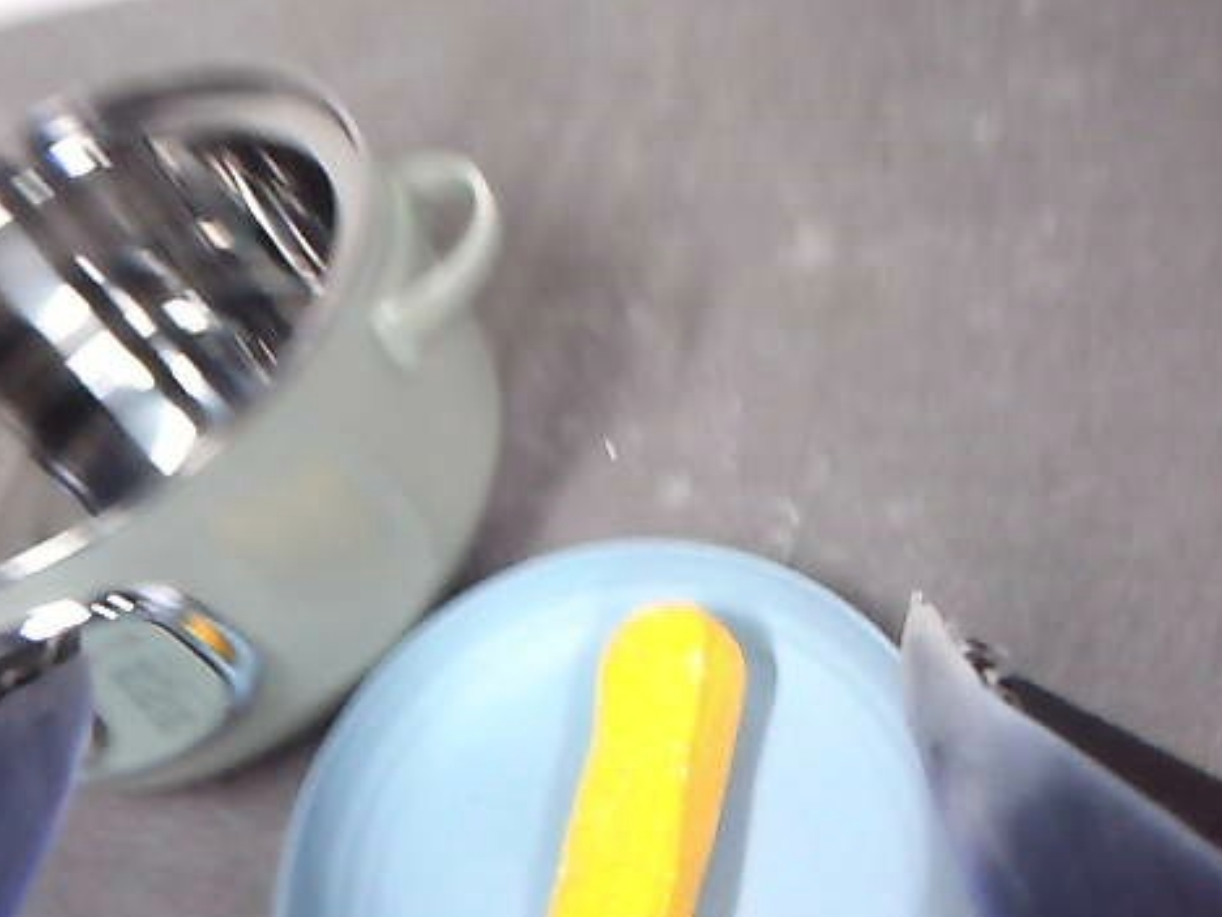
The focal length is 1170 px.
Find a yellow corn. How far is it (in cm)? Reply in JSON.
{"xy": [674, 670], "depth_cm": 33.5}
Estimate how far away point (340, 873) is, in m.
0.36
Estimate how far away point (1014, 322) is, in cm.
42.4
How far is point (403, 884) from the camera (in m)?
0.36
